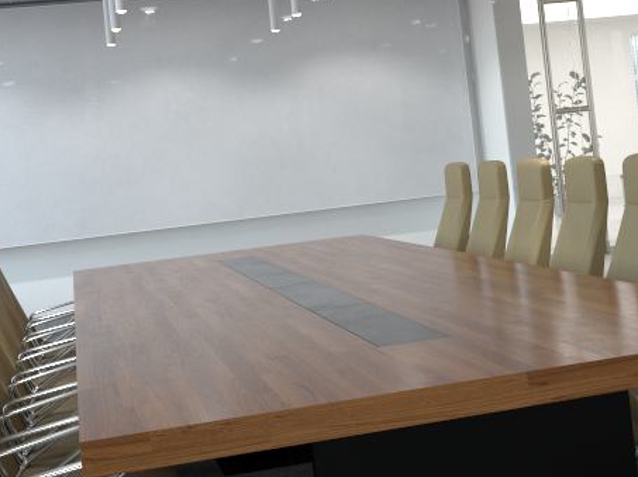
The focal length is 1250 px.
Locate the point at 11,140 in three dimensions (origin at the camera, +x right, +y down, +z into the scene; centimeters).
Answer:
(-318, -103, 1304)

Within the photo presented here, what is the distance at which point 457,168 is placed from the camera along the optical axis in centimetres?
927

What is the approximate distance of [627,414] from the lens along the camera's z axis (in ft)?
12.7

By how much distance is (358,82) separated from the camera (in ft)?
45.0

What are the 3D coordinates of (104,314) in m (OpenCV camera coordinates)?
(-1.08, 0.38, 6.40)

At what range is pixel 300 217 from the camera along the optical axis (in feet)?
45.5

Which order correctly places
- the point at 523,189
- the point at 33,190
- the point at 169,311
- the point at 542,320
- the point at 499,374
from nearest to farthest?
the point at 499,374 < the point at 542,320 < the point at 169,311 < the point at 523,189 < the point at 33,190

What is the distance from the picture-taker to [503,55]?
42.7ft

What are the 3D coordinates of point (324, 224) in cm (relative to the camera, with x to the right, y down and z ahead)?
(7, -16, 1393)

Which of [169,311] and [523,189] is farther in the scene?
[523,189]

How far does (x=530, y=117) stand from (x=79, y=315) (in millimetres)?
7091

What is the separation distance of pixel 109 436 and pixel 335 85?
1054 centimetres

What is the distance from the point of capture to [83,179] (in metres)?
13.2

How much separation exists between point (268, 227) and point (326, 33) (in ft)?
7.32

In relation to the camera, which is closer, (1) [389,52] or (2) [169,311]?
(2) [169,311]

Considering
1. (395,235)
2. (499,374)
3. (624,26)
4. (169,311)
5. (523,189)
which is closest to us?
(499,374)

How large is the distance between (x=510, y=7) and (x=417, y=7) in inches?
58.0

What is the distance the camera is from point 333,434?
3500mm

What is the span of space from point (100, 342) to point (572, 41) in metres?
7.08

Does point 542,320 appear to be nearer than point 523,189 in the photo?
Yes

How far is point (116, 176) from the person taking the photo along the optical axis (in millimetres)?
13258

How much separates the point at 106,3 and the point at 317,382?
671cm

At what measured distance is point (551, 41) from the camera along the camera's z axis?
38.4 feet
